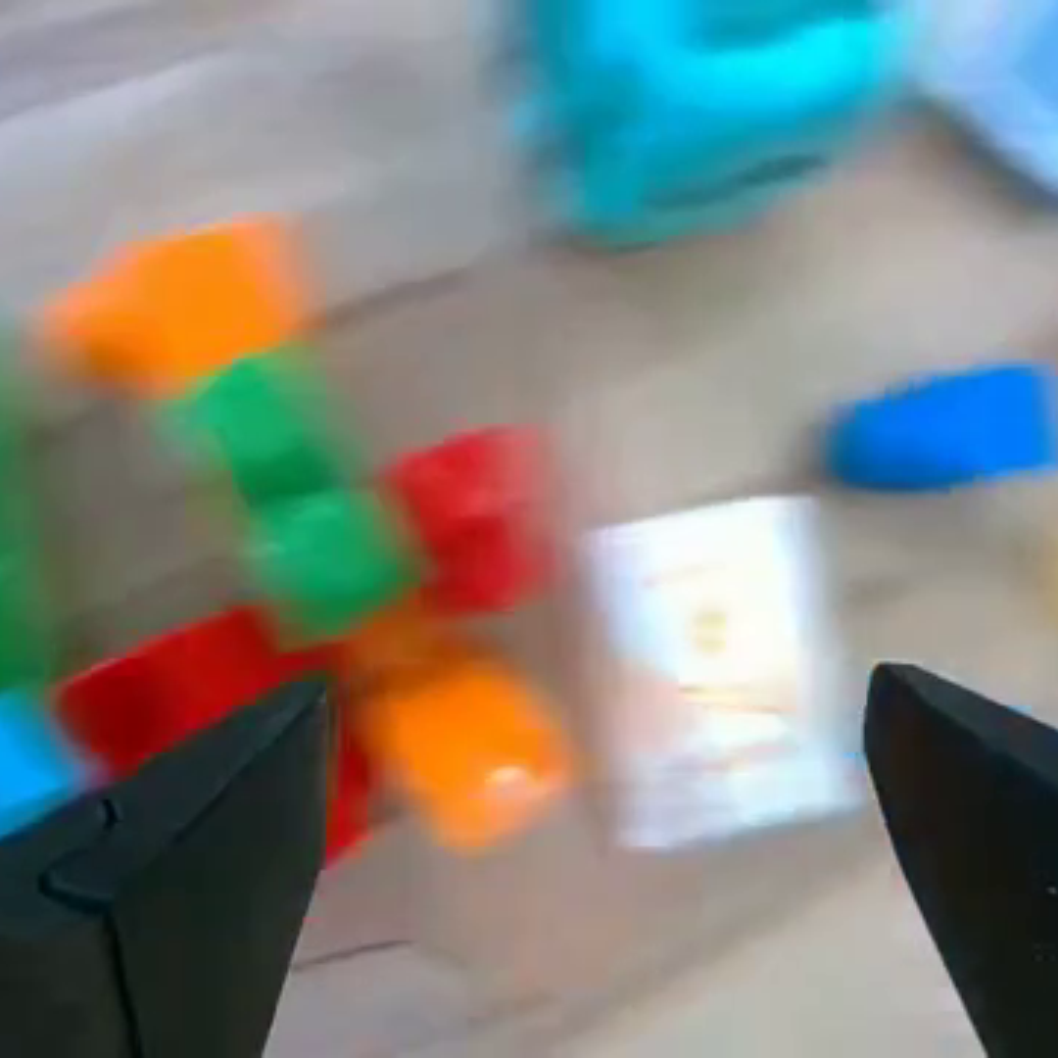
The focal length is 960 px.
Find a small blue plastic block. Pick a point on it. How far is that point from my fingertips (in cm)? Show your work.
Where the fingertips would meet: pixel (610, 704), depth ≈ 11.0 cm
Small blue plastic block: pixel (968, 427), depth ≈ 27.1 cm
Forward = object depth − fingertip depth = 27.1 − 11.0 = 16.1 cm
Right of the fingertips ≈ 11.7 cm
Down from the fingertips ≈ -5.1 cm
Total distance = √(forward² + right² + down²) = √(16.1² + 11.7² + (-5.1)²) = 20.5 cm
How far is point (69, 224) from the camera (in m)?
0.260
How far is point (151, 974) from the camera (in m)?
0.064
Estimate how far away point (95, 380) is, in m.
0.259
